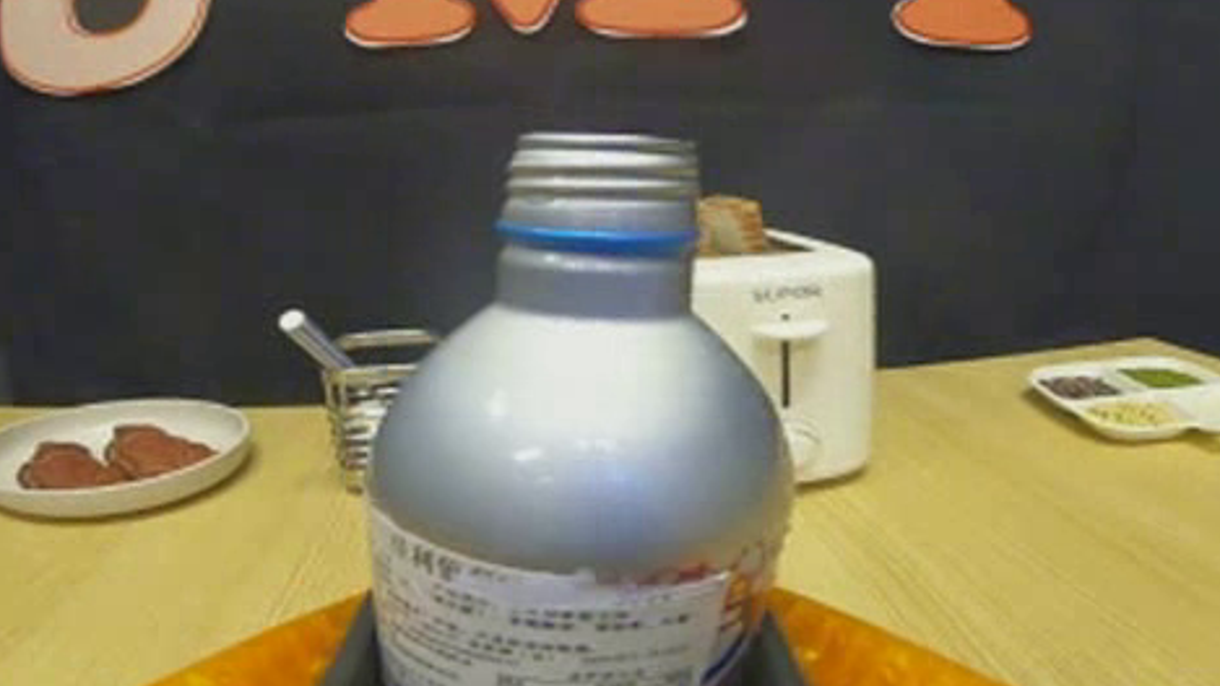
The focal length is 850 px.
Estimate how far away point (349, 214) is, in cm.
79.7
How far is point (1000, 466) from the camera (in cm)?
47.1
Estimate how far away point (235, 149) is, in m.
0.790
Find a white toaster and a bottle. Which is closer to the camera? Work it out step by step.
White toaster: pixel (784, 302), depth ~ 45.0 cm
Bottle: pixel (576, 489), depth ~ 10.0 cm
Depths: 10.0 < 45.0
Answer: bottle
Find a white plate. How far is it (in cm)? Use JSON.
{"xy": [193, 419], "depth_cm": 62.3}
